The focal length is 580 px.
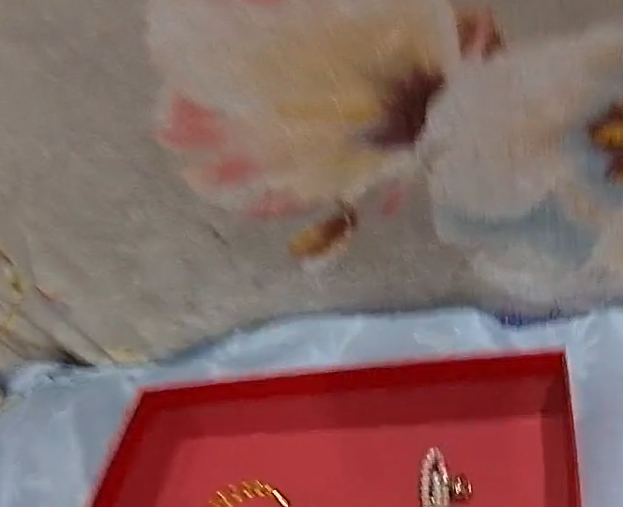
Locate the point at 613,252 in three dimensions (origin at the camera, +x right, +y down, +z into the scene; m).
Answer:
(0.161, -0.009, 0.287)

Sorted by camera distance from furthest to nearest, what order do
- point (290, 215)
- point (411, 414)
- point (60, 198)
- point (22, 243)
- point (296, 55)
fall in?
point (22, 243) → point (60, 198) → point (290, 215) → point (411, 414) → point (296, 55)

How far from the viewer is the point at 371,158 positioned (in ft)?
0.99

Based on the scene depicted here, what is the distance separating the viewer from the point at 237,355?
1.410 feet

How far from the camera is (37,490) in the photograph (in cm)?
36.7

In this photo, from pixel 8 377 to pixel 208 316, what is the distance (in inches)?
10.77

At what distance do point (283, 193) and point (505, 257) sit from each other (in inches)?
5.15

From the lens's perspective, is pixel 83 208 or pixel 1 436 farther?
pixel 1 436

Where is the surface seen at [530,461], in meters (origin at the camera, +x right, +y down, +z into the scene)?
(0.108, 0.098, 0.257)

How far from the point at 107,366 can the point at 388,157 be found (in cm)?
34.6

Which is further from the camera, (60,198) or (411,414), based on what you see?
(60,198)

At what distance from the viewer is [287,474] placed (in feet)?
0.99

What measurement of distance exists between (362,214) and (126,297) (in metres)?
0.21

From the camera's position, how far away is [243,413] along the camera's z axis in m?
0.33

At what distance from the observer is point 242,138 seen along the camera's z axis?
0.32 meters

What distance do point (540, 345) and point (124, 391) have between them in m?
0.32

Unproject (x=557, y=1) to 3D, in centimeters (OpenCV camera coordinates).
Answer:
(9.7, -11.2, 21.3)

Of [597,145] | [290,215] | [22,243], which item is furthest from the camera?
[22,243]

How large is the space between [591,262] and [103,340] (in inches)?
15.48

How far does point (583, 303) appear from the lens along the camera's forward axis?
31.6 centimetres

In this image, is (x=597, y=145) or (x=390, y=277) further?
(x=390, y=277)

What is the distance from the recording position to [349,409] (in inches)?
12.02

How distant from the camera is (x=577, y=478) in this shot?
195 mm
